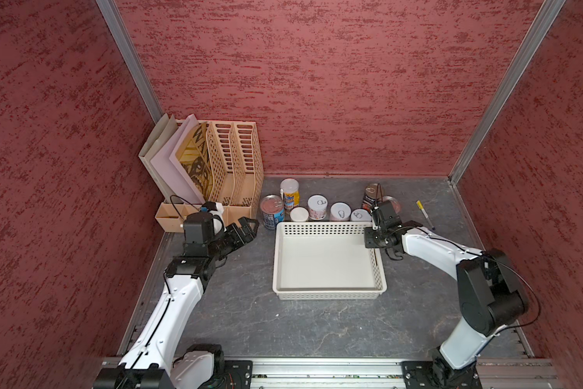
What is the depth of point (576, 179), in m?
0.707
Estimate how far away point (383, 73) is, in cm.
90.8
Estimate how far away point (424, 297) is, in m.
0.901
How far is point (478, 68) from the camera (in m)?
0.902
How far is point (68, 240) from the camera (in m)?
0.658
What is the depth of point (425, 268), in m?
0.966
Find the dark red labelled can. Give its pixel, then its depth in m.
(372, 191), 1.048 m
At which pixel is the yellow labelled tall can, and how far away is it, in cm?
(289, 186), 101.1 cm
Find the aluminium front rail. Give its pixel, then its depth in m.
(288, 376), 0.769 m
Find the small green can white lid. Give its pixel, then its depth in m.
(358, 215), 1.030 m
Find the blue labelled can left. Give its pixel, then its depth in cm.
(271, 207), 99.0 cm
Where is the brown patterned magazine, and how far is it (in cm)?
(192, 155), 99.0 cm
